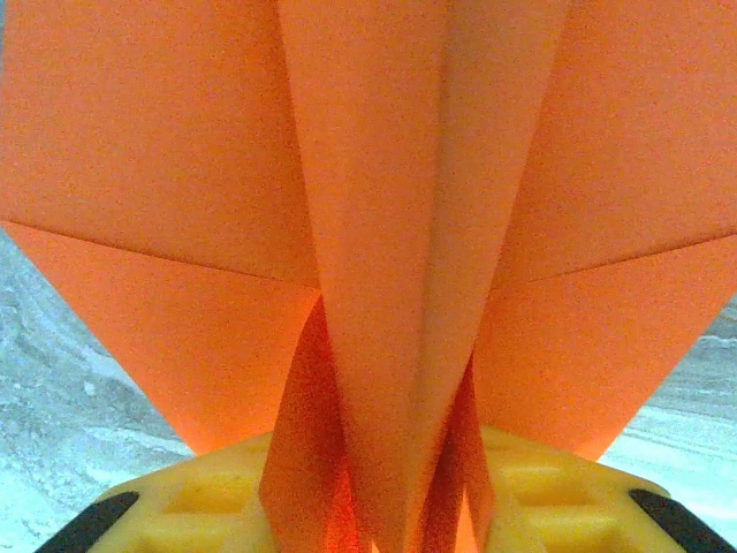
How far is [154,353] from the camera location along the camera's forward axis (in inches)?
3.48

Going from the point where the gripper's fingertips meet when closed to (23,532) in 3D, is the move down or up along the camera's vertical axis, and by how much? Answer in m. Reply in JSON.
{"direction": "down", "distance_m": 0.021}

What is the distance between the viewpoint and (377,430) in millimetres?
72

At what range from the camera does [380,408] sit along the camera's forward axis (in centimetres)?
7.0

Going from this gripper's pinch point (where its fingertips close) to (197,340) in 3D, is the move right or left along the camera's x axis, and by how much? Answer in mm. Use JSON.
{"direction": "left", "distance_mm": 36}

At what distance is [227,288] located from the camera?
8.7 cm

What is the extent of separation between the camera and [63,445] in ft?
0.309

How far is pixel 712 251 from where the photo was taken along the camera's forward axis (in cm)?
8.0

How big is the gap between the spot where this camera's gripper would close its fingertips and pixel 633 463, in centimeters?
5.3

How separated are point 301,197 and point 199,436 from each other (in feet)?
0.172

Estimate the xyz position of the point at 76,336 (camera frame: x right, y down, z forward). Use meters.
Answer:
(-0.060, 0.012, 0.090)

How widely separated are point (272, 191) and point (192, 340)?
0.033m

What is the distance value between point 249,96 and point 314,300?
38mm

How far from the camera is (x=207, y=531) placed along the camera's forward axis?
58mm

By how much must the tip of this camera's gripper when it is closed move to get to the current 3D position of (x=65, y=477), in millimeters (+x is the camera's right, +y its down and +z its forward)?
(-68, 8, 3)

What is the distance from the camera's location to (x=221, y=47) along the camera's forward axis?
77 mm

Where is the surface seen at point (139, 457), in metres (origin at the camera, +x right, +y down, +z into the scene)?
(-0.050, 0.038, 0.095)

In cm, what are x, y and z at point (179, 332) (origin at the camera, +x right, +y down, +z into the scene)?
(-3.8, 1.1, 8.8)

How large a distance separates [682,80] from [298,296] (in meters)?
0.076

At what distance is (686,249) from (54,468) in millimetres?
133

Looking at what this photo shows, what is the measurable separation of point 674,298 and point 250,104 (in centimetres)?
8.4

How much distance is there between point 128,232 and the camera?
8.4 cm
